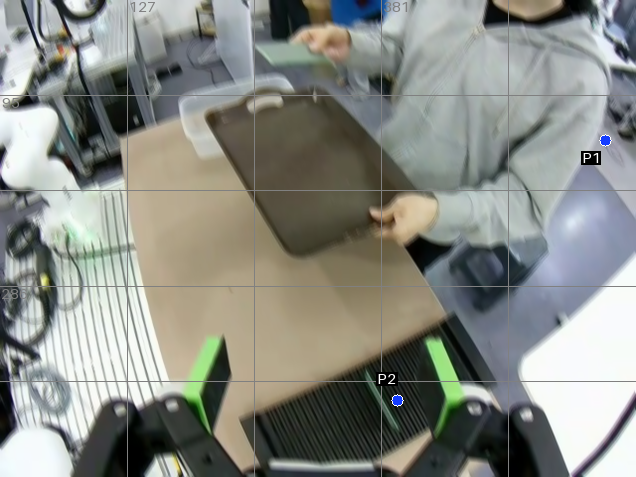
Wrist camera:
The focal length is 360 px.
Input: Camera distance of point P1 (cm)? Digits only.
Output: 260.2
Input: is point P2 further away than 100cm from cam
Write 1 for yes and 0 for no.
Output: 0
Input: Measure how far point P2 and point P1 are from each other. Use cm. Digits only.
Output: 363.9
